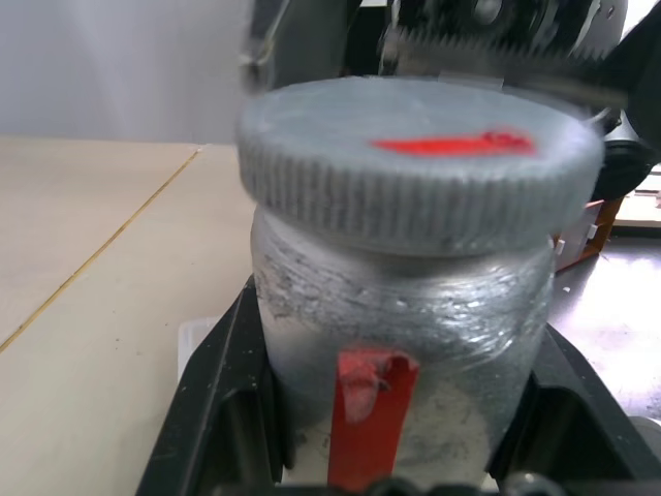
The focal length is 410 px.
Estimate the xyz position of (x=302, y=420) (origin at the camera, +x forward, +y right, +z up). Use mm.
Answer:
(62, -4, -26)

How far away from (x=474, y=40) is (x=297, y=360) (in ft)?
0.276

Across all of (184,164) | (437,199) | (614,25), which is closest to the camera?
(437,199)

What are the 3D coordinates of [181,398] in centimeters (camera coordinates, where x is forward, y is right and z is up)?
(5.8, -2.1, -2.1)

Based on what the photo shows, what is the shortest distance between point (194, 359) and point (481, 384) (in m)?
0.043

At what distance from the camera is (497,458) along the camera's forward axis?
6.6 centimetres

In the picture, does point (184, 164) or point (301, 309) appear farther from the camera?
point (184, 164)

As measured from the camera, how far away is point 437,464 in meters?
0.061

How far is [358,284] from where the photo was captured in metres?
0.053

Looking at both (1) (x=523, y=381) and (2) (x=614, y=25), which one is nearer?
(1) (x=523, y=381)

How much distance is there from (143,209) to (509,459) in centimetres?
44.4

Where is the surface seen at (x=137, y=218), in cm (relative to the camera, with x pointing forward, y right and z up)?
(42.0, -20.1, 3.2)

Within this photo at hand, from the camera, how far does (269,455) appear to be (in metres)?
0.065

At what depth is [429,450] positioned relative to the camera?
2.34 inches

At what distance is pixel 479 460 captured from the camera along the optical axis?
0.063 m

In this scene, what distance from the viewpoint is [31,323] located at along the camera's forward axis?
0.935ft

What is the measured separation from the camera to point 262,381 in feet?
0.199

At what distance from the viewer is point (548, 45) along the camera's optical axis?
0.301 feet

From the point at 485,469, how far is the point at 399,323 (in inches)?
1.31

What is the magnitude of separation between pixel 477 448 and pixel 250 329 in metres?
0.041

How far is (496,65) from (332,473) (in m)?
0.093

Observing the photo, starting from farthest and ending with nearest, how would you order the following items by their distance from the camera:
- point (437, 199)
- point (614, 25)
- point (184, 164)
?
point (184, 164), point (614, 25), point (437, 199)
